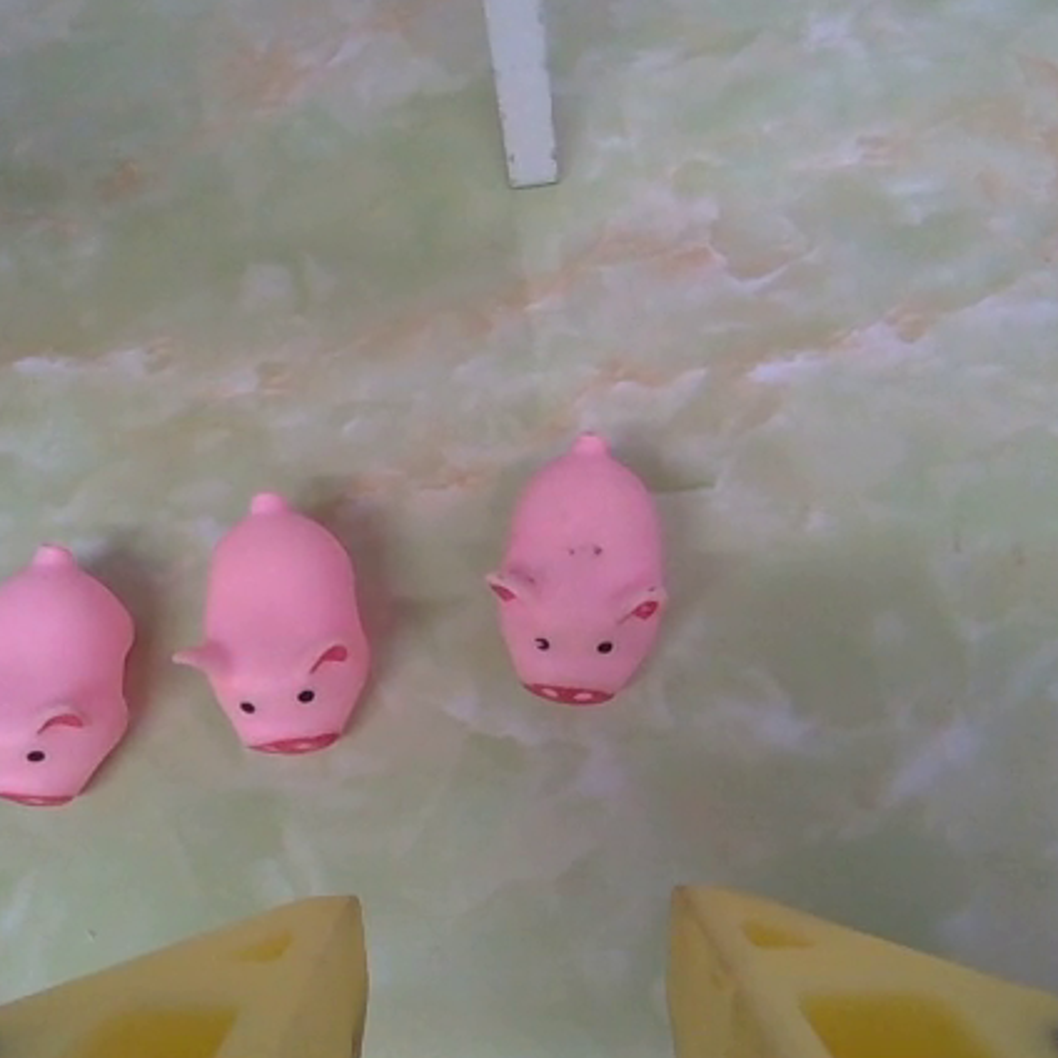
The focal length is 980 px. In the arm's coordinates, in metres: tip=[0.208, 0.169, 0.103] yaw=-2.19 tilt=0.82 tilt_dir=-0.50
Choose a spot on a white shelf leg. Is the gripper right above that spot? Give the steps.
White shelf leg: pixel (517, 71)
Spot straight below the gripper: (583, 938)
Offset right in the image ≈ -0.001 m
Offset up in the image ≈ 0.171 m
Image right, in the arm's axes = (cos(yaw), sin(yaw)) = (cos(-2.19), sin(-2.19)) = (-0.580, -0.814)
Image up, in the arm's axes = (-sin(yaw), cos(yaw)) = (0.814, -0.580)
Move = offset right × image right + offset up × image up = -0.001 × (-0.580, -0.814) + 0.171 × (0.814, -0.580) = (0.140, -0.098) m
New position = tip + move = (0.208, 0.169) + (0.140, -0.098) = (0.348, 0.071) m
Distance to move = √(0.140² + (-0.098)²) = 0.171 m
Lined up (within 0.02 m)? 0.171 ≥ 0.02, so no
